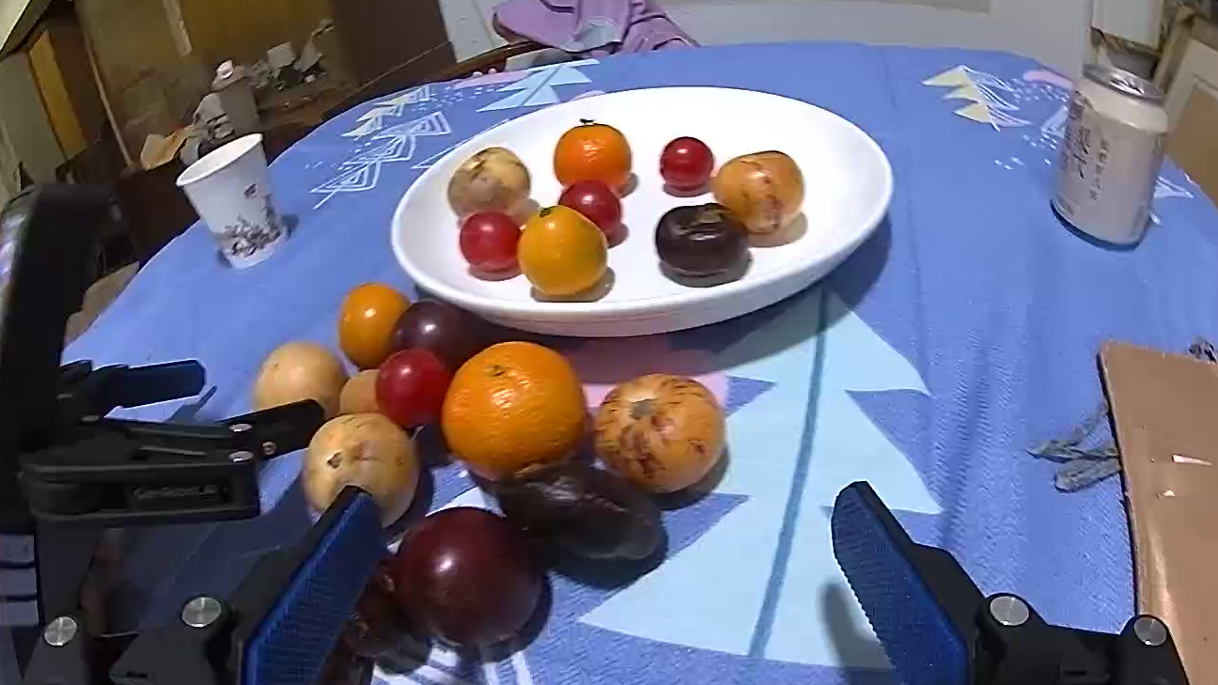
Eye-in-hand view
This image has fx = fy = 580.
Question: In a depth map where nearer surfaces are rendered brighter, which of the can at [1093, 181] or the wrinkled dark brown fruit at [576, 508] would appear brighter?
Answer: the wrinkled dark brown fruit

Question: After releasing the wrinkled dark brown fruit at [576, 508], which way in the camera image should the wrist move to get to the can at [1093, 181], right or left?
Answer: right

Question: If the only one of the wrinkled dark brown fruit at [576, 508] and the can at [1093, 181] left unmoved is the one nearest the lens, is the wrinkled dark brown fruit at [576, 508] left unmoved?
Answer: yes

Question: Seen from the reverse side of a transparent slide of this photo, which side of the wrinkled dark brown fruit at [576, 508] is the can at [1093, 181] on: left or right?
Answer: left

